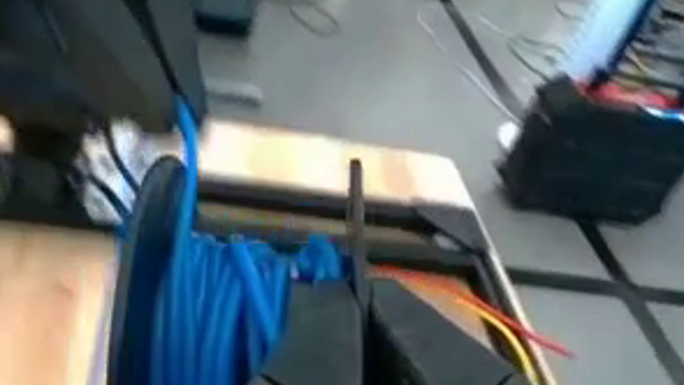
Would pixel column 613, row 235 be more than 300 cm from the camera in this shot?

No.

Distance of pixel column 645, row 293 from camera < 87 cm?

No.

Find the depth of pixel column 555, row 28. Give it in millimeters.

The depth is 3592 mm.

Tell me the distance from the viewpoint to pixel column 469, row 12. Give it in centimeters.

Somewhere near 344.2 cm.

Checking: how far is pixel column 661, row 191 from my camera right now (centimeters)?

Close to 232.2 cm.

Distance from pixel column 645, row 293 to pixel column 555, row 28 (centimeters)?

Looks like 180.3 cm.

